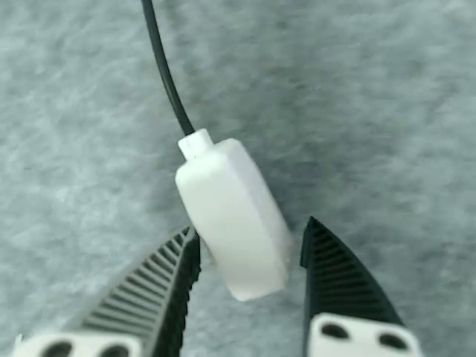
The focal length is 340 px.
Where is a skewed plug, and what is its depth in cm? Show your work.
Location: (230, 208)
Edge pixels: (194, 133), (273, 291)
Apparent span = √((273 - 194)² + (291 - 133)²) = 177 px
Physical span ≈ 6.0 cm
Distance = focal length × physical span / apparent span = 340 × 6.0 / 177 = 11.5 cm
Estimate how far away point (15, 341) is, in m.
0.15
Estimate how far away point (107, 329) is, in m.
0.08
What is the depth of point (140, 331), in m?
0.08
